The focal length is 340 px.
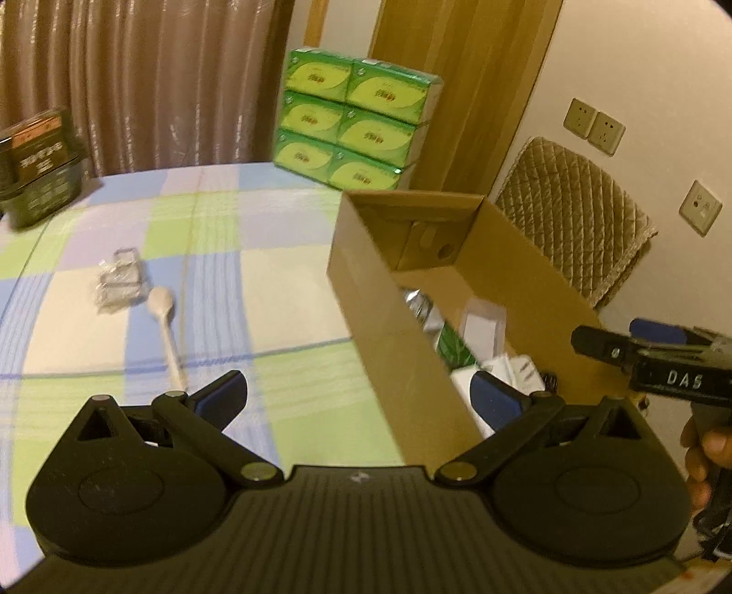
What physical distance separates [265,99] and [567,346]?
1400 mm

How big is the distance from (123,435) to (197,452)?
0.02 meters

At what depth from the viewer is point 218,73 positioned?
1064 mm

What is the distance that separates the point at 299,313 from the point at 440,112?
609mm

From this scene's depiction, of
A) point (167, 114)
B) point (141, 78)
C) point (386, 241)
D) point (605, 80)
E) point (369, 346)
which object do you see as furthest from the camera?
point (167, 114)

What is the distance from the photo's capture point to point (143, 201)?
478 mm

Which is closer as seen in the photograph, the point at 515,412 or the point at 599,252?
the point at 515,412

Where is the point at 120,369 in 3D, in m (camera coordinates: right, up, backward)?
(-0.250, -0.077, -0.282)

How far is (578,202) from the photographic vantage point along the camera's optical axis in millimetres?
673

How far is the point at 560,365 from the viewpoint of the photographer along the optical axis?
0.35 meters

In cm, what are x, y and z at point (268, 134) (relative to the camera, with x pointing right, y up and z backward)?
(-41.8, 70.2, -134.7)

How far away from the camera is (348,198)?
35.7 cm

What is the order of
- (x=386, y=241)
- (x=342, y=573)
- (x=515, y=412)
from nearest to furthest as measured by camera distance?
(x=342, y=573) < (x=515, y=412) < (x=386, y=241)

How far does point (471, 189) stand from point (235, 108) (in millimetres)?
995

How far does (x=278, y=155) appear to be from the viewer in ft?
2.05

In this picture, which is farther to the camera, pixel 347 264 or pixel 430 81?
pixel 430 81

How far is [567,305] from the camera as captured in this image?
0.34m

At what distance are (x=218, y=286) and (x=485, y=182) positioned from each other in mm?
843

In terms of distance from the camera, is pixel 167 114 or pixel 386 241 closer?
pixel 386 241

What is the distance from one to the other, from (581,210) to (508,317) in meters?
0.45

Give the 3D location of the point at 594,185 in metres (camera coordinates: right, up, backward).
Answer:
(0.527, 0.250, -0.629)

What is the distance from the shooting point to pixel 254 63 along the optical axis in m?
1.09

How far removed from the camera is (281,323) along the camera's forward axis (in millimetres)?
380
